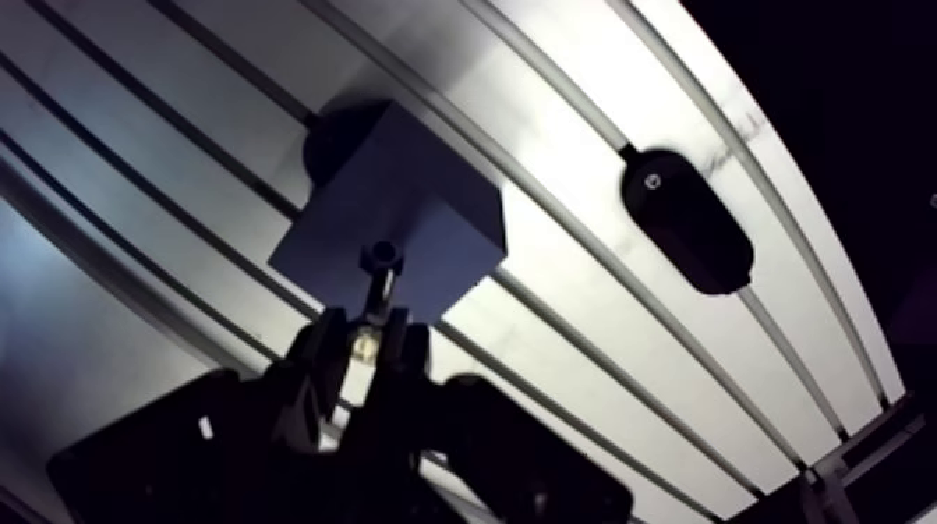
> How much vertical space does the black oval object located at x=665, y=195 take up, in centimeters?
3.2
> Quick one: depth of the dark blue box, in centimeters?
20.2
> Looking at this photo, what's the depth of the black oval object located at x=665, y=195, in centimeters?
26.2
